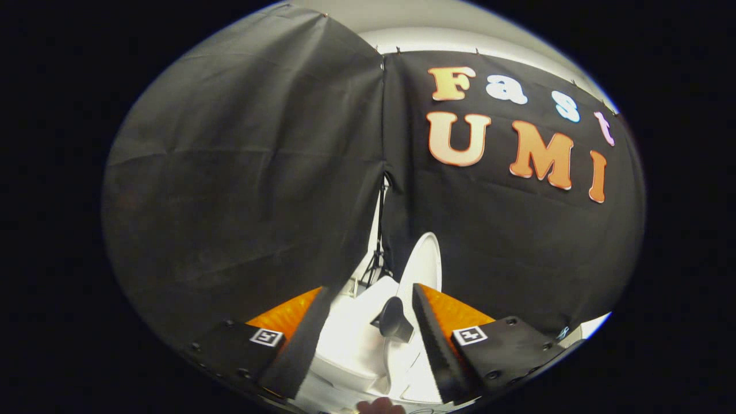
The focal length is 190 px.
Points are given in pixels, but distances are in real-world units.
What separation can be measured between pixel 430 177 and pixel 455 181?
0.152 metres

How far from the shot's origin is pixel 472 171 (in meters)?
0.857

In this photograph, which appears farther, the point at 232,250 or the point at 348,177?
the point at 348,177

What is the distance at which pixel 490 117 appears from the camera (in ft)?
2.296

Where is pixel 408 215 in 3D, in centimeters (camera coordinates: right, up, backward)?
(23.8, -4.7, -124.2)

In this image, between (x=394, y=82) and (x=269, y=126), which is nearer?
(x=269, y=126)

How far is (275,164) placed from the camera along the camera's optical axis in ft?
1.921

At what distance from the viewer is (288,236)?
0.728 metres

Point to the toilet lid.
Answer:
(422,267)

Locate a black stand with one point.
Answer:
(378,253)

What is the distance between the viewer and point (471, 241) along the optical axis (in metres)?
0.934

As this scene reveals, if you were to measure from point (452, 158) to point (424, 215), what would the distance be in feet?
1.400

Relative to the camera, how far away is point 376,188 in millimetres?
1162

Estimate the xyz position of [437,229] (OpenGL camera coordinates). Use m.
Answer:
(0.388, -0.137, -1.066)

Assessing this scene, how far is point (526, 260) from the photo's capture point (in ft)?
2.349

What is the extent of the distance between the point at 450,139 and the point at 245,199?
1.019 metres

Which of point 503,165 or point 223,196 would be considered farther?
point 503,165

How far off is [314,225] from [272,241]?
0.226 metres

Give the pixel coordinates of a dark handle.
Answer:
[395, 318]

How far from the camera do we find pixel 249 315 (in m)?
0.564
